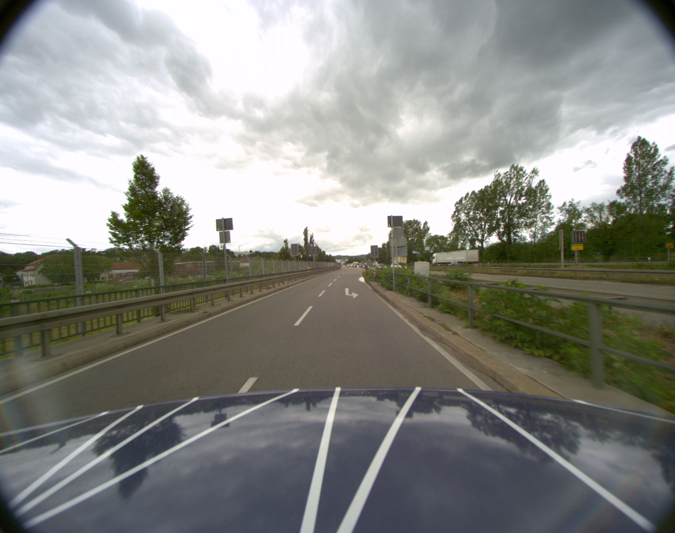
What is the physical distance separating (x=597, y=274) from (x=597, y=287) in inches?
155

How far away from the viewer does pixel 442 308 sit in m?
7.49

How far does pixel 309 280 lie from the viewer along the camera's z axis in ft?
90.4

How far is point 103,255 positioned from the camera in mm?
6129

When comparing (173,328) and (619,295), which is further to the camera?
(619,295)

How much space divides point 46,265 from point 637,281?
991 inches

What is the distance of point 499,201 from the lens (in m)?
54.4

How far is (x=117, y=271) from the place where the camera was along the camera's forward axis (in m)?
6.51

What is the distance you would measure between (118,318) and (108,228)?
4265mm

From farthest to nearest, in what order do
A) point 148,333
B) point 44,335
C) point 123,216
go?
point 123,216 > point 148,333 > point 44,335

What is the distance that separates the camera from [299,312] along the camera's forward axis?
8954 millimetres

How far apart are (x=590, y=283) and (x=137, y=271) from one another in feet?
78.4

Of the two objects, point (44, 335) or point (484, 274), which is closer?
point (44, 335)

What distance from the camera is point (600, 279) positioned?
16193mm

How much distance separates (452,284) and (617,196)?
1730 inches

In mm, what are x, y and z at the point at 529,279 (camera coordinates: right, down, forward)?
(15727, 856, 19537)

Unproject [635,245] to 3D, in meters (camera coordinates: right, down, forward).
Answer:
(43.46, -3.47, 34.69)

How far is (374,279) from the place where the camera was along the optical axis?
21.1m

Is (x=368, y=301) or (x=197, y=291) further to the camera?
(x=368, y=301)

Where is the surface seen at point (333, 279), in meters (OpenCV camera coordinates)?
(-0.59, 1.21, 27.28)

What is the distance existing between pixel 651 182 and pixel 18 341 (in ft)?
194

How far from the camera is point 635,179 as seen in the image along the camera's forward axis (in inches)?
1322

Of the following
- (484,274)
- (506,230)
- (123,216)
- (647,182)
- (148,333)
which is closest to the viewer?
(148,333)
